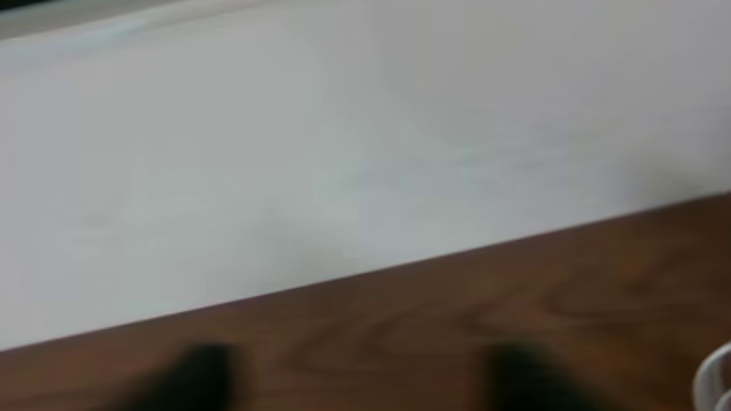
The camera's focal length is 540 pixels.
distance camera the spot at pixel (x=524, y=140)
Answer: 582 millimetres
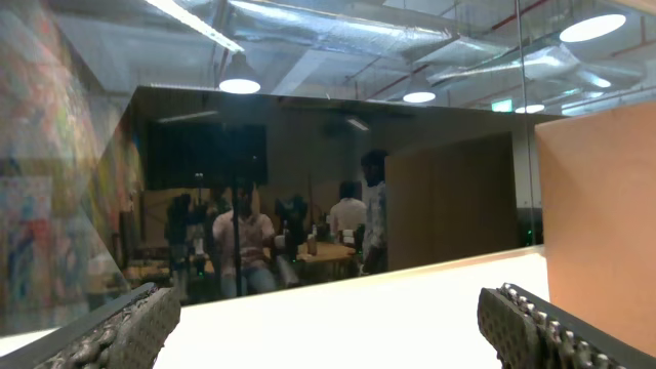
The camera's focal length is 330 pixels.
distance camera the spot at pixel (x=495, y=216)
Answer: 1014 millimetres
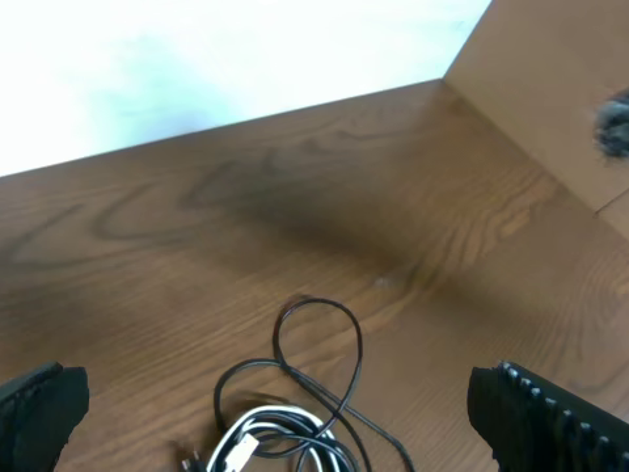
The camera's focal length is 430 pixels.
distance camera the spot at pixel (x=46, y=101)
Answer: 397 millimetres
